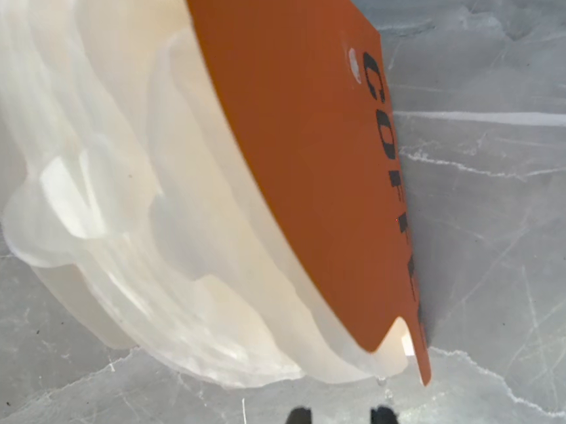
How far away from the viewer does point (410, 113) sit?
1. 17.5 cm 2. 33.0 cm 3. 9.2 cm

1

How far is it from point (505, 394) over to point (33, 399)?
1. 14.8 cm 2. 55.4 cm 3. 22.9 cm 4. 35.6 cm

3

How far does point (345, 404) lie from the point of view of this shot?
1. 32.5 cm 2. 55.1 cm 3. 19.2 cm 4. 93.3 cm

3

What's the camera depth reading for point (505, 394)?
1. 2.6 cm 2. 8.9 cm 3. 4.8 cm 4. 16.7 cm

4

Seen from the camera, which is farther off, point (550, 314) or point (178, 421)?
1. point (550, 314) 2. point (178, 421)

2

